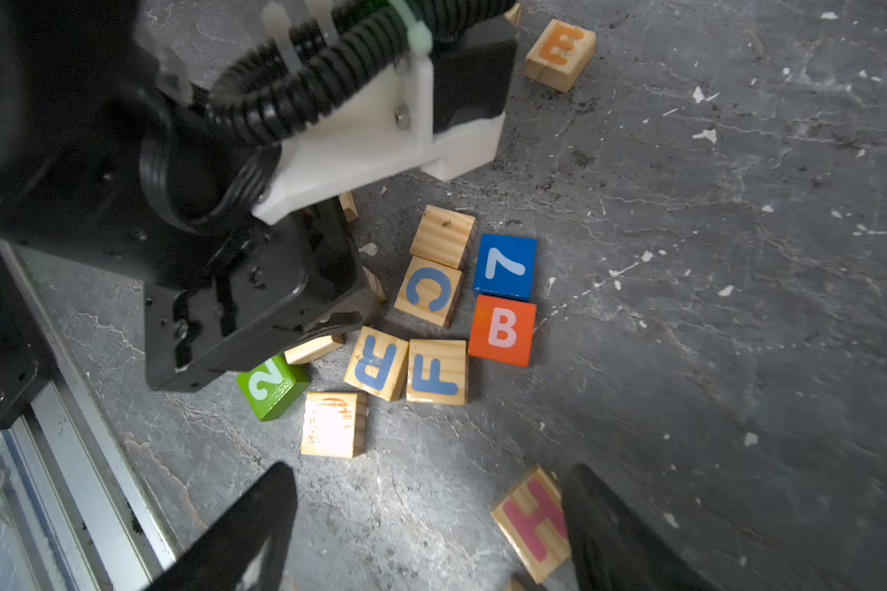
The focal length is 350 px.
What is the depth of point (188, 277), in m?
0.108
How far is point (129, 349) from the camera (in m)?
0.246
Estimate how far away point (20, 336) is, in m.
0.262
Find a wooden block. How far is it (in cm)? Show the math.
Pixel: (561, 53)
Opposite edges: (538, 40), (583, 69)
Apparent size = sqrt((583 - 538)^2 + (69 - 40)^2) = 54 px
Real size: about 3.2 cm
Depth = focal length * real size / apparent size = 350 * 3.2 / 54 = 20.7 cm
